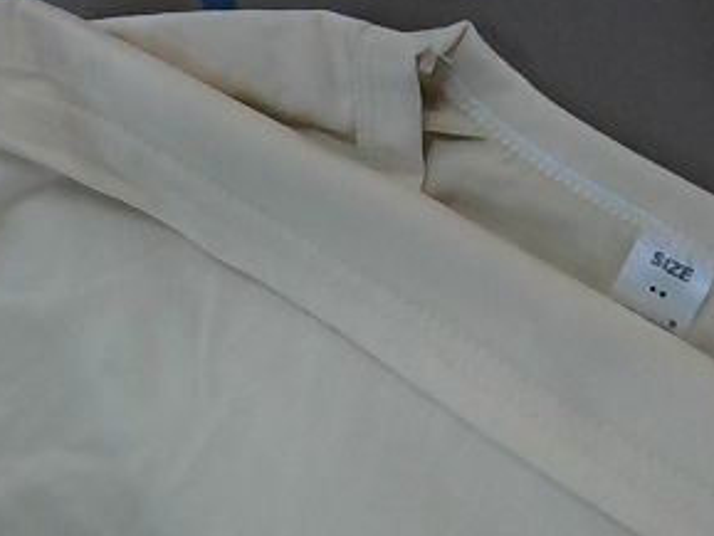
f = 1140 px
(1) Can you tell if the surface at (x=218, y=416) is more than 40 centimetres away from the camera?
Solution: No
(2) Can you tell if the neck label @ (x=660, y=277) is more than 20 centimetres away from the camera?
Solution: Yes
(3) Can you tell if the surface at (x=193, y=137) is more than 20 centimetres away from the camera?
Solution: Yes
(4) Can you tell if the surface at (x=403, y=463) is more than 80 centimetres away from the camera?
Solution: No
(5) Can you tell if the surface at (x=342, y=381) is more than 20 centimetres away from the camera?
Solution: Yes
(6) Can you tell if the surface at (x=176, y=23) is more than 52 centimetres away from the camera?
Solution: No
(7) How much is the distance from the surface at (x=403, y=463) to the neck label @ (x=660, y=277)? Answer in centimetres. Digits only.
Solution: 8.8
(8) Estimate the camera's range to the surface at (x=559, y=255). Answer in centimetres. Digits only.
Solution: 28.6
